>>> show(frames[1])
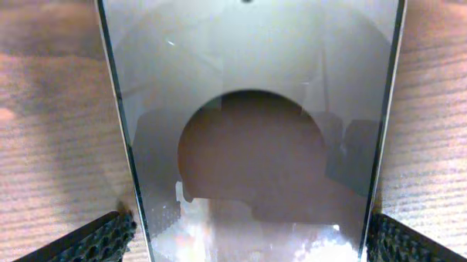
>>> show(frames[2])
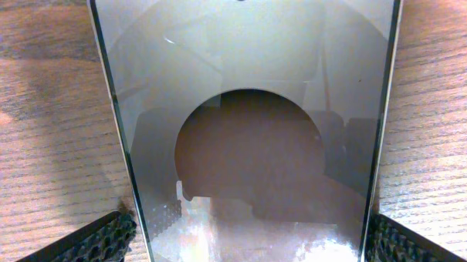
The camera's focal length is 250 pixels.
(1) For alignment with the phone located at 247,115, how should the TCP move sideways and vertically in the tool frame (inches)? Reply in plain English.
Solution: The move is 0.0 inches right and 1.8 inches up.
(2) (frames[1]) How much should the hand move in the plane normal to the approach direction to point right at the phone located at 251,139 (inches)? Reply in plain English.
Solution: Roughly 0.1 inches right and 1.5 inches up.
